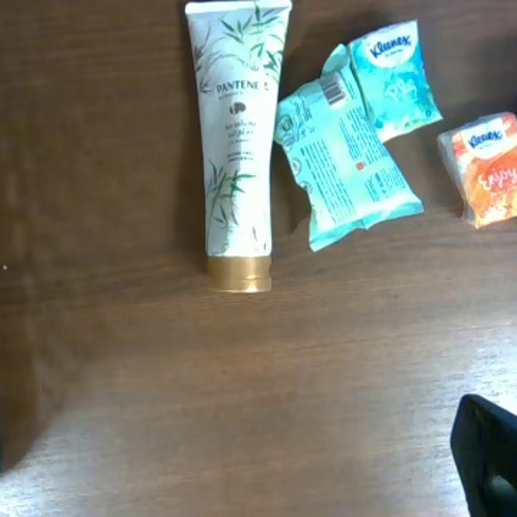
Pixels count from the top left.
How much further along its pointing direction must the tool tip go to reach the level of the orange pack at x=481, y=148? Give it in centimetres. 26.8 centimetres
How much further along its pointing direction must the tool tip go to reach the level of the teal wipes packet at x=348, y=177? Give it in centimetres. 25.0 centimetres
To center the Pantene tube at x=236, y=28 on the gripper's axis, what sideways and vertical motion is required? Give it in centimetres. 0.7 centimetres right, 7.4 centimetres up
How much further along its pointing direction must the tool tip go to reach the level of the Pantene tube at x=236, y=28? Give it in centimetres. 29.7 centimetres
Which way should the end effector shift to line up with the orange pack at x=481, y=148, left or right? Right
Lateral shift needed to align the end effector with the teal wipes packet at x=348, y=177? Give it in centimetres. 8.6 centimetres right
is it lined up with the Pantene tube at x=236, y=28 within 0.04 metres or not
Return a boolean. False
